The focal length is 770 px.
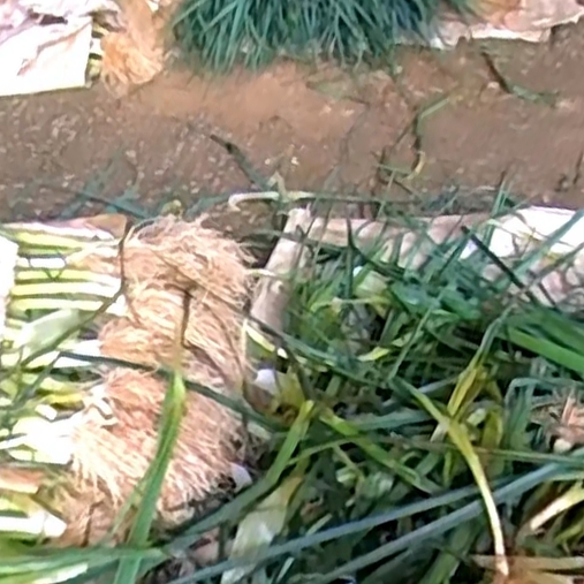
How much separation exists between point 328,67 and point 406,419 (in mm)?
1052

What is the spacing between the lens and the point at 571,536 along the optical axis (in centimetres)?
65.0

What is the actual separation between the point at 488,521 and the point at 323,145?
2.814ft

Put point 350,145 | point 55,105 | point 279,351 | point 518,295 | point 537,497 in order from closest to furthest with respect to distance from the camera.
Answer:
point 537,497
point 279,351
point 518,295
point 350,145
point 55,105

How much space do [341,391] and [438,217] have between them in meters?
0.462

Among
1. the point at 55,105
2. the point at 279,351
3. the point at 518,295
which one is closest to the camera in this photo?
the point at 279,351

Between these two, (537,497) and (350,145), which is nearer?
(537,497)

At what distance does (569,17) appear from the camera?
1815 mm

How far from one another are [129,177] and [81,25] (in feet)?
1.443

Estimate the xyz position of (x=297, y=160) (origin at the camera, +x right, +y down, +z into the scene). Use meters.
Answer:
(0.010, -0.228, 1.323)

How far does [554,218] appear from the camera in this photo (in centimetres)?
115.9

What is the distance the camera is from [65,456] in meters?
0.635

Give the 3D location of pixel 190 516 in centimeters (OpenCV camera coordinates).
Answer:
(-8.3, 18.4, 63.5)

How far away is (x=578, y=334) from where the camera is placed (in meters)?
0.900

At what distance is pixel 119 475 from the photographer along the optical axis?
613 millimetres

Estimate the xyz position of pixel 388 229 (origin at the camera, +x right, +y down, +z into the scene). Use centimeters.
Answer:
(14.4, -9.3, 114.5)

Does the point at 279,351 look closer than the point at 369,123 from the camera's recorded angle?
Yes

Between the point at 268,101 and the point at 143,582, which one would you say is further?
the point at 268,101

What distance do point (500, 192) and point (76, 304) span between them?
80.3 centimetres

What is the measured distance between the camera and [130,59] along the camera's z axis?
5.183ft

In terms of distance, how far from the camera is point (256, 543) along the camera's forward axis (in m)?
0.629

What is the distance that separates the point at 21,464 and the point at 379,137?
0.956 meters

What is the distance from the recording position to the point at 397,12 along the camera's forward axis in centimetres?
168.5
